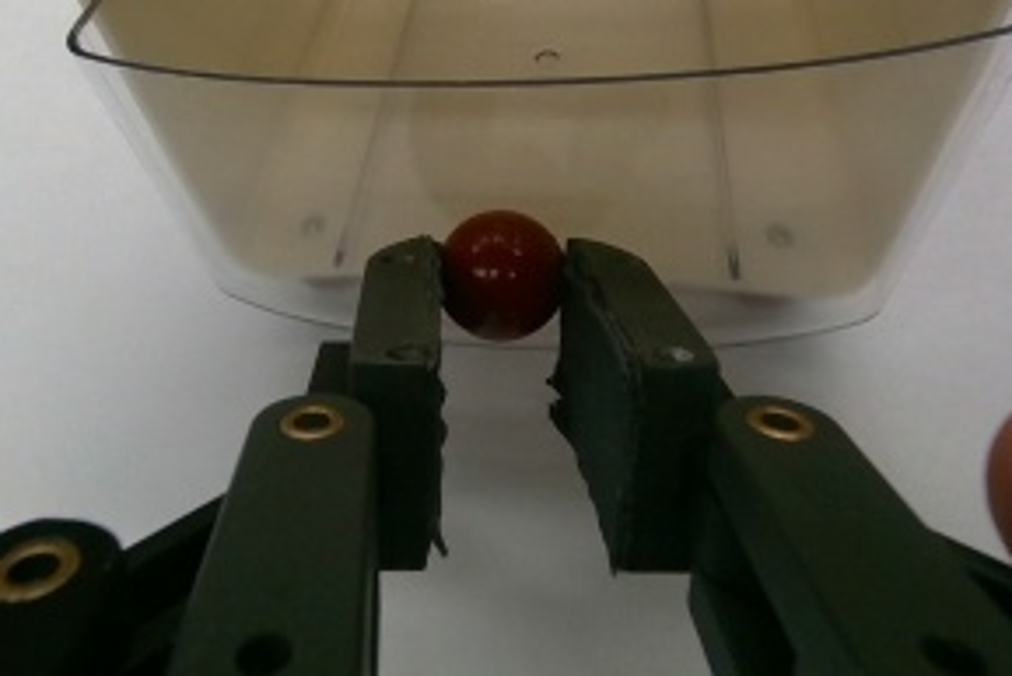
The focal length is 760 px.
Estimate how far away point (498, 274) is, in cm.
9.8
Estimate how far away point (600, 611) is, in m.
0.126
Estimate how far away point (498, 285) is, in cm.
9.9
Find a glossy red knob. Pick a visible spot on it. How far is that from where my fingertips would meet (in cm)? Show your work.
Where the fingertips would meet: at (500, 299), depth ≈ 11.2 cm
Glossy red knob: at (502, 271), depth ≈ 9.8 cm
Ahead = object depth − fingertip depth = 9.8 − 11.2 = -1.4 cm
Right of the fingertips ≈ -0.1 cm
Down from the fingertips ≈ -0.4 cm
Distance = √(ahead² + right² + down²) = √((-1.4)² + (-0.1)² + (-0.4)²) = 1.5 cm
